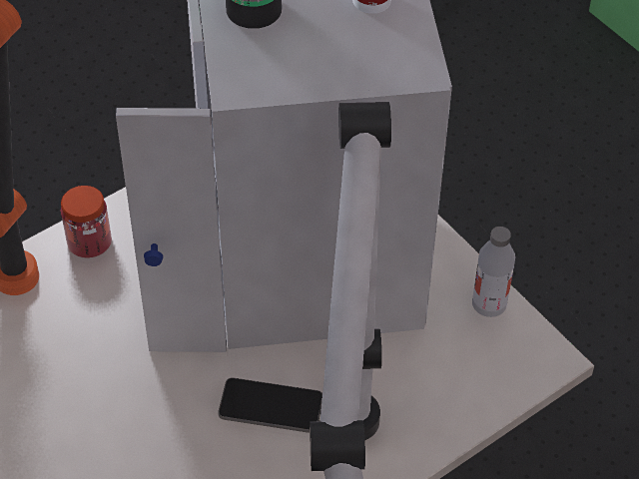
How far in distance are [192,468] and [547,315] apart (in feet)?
4.14

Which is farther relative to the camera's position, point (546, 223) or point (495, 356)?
point (546, 223)

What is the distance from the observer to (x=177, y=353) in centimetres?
235.1

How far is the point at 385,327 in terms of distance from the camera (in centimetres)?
236.8

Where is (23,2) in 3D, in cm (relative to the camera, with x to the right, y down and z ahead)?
(-75.9, -60.8, 387.4)

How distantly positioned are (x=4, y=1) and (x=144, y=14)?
1.91 metres

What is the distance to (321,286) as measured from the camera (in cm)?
226.2

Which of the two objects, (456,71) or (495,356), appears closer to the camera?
(495,356)

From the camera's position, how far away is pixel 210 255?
2160 mm

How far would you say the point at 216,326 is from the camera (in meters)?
2.30

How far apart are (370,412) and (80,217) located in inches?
21.95

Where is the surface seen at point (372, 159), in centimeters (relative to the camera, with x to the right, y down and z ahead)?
(6.5, -9.7, 182.7)

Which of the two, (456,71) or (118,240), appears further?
(456,71)

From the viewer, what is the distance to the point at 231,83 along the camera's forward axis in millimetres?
1969

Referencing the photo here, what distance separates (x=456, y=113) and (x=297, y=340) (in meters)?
1.41

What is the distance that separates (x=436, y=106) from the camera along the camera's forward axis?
1.98m

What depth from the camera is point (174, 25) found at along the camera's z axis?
382.6 cm

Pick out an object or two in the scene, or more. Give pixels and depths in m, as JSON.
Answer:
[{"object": "phone", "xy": [270, 404], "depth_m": 2.285}, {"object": "bottle", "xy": [494, 274], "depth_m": 2.314}]
